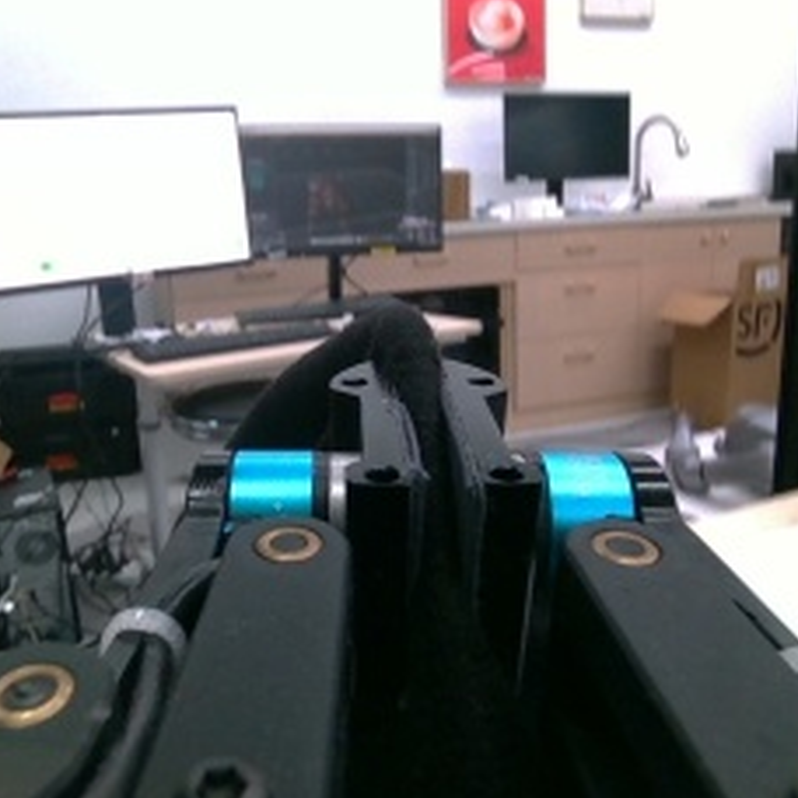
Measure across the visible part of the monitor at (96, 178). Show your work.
Actual size ~ 35.9 cm
Opposite edges: (89, 108), (108, 279)
Size in the image = sqrt((108 - 89)**2 + (279 - 108)**2) = 172 px
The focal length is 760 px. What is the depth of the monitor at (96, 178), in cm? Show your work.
Depth = focal length * actual size / size in the image = 760 * 35.9 / 172 = 158.6 cm
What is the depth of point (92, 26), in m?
2.826
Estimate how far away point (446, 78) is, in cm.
330.2
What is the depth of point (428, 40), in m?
3.250
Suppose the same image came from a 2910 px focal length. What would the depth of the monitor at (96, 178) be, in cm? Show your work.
Depth = focal length * actual size / size in the image = 2910 * 35.9 / 172 = 607.4 cm
